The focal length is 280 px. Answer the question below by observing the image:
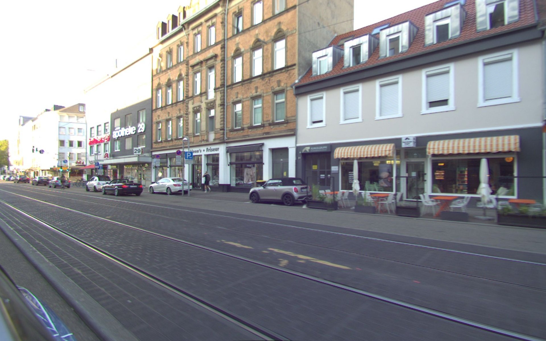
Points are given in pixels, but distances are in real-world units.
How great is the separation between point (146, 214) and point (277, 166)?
12.9 m

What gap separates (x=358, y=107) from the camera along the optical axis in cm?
1673

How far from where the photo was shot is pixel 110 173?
42163 millimetres

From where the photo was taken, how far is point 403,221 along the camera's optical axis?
9.34 m

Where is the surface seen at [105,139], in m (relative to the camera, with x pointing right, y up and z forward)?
(-25.03, 4.40, 43.49)

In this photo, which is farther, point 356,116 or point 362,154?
point 356,116

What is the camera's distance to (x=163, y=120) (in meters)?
31.7

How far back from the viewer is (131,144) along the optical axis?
3721 centimetres

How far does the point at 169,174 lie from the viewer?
31.1 metres

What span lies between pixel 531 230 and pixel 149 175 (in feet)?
111

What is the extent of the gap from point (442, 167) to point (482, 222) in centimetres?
812

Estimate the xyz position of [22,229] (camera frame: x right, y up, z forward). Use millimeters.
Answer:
(-6331, -1509, 7308)

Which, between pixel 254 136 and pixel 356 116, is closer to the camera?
pixel 356 116

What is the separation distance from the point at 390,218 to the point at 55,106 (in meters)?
88.9

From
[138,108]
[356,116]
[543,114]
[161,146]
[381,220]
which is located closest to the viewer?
[381,220]

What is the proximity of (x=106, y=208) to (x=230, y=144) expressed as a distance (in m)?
12.9

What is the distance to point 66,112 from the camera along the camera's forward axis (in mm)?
70483

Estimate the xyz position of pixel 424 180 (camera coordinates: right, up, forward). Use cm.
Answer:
(884, -60, 1612)

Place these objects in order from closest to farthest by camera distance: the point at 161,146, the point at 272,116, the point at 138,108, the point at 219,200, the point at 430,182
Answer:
the point at 430,182, the point at 219,200, the point at 272,116, the point at 161,146, the point at 138,108

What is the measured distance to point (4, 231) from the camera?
23.4 ft

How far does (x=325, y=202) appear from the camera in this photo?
13.0 m

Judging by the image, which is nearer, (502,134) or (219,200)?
(502,134)

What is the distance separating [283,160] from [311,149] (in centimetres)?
276
